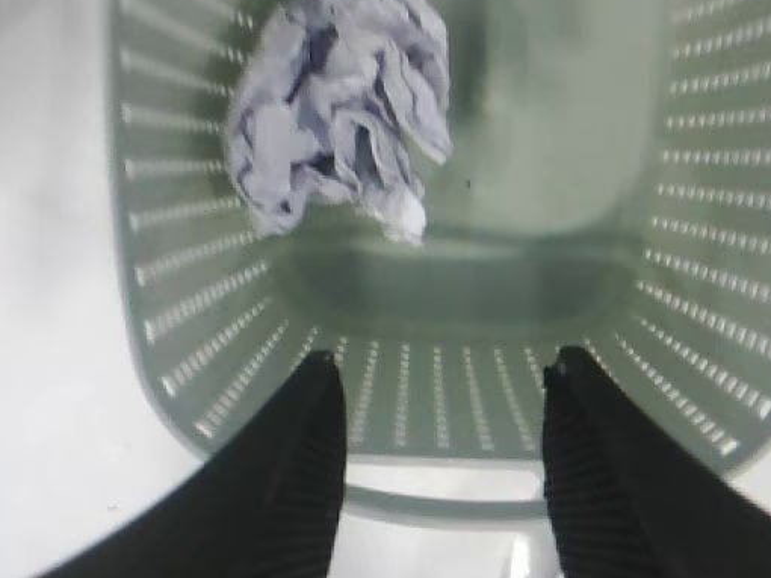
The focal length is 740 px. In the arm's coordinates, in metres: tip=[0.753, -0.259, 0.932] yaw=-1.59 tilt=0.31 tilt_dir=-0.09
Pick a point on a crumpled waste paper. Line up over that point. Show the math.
Crumpled waste paper: pixel (342, 106)
Where the gripper would land: (427, 246)
Offset right in the picture ≈ -0.025 m
Offset up in the picture ≈ 0.046 m
Picture right, in the arm's axes = (cos(yaw), sin(yaw)) = (cos(-1.59), sin(-1.59)) = (-0.019, -1.000)
Picture up, in the arm's axes = (-sin(yaw), cos(yaw)) = (1.000, -0.019)
Move = offset right * picture right + offset up * picture up = -0.025 * (-0.019, -1.000) + 0.046 * (1.000, -0.019) = (0.046, 0.024) m
Target = tip + move = (0.753, -0.259) + (0.046, 0.024) = (0.799, -0.235) m
Length of the move = sqrt(0.046^2 + 0.024^2) = 0.052 m
Lined up to begin with (within 0.02 m)? 0.052 >= 0.02, so no
